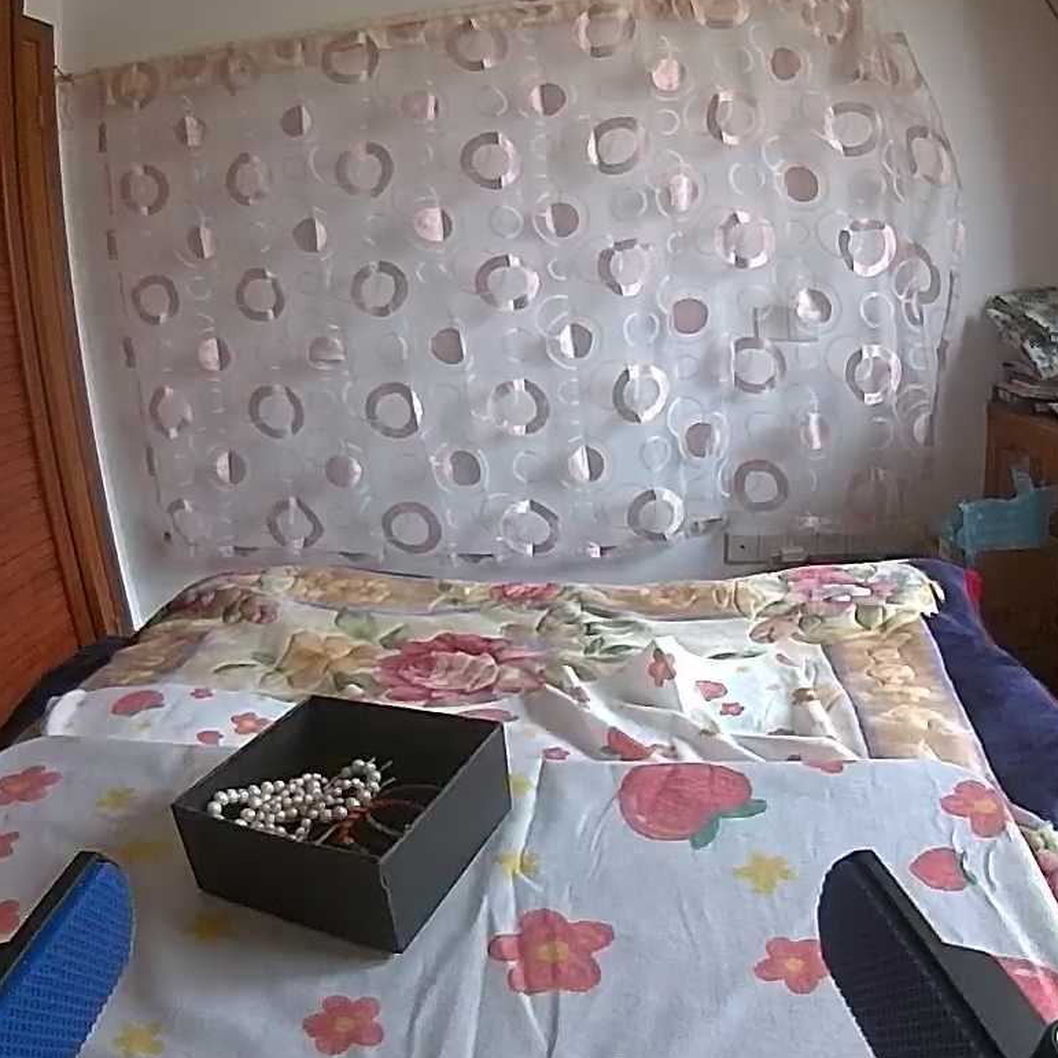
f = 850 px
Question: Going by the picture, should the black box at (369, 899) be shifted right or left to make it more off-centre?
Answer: left

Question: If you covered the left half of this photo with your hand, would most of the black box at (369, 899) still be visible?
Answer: no

